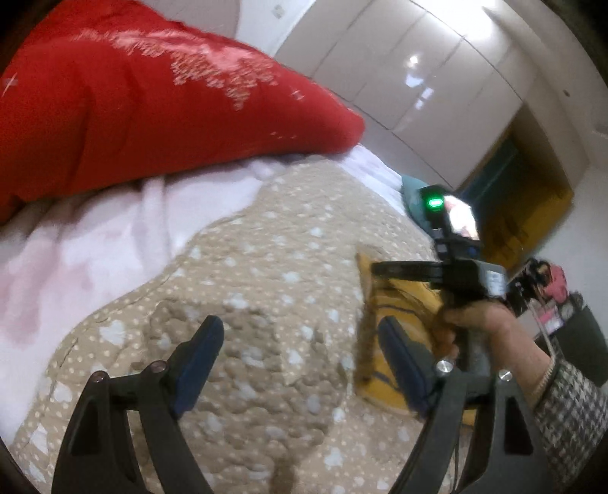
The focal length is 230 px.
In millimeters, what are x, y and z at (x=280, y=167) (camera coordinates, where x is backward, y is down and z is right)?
(-378, -149, -35)

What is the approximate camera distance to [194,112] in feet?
0.585

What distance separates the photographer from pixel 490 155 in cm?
192.9

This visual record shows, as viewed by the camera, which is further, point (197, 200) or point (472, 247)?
point (197, 200)

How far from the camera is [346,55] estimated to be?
1443 mm

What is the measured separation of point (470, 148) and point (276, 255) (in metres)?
2.307

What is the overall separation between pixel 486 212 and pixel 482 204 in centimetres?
16.4

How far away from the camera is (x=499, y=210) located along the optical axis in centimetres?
240.9

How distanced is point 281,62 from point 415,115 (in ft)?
4.246

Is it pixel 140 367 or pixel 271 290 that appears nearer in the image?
pixel 140 367

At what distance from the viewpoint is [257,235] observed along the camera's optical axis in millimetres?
238

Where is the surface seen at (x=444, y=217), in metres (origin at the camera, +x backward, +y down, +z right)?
(-0.191, -0.035, 0.136)

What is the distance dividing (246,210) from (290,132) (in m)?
0.177

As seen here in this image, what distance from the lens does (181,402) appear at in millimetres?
60

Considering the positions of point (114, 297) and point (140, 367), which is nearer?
point (140, 367)

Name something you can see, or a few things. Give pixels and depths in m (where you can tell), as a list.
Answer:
- white-pink blanket (95,236)
- large red pillow (133,99): 0.116 m
- quilt (266,266): 0.218 m
- yellow garment (384,304): 0.234 m

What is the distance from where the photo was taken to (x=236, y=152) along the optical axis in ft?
0.923

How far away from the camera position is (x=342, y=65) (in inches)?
59.24
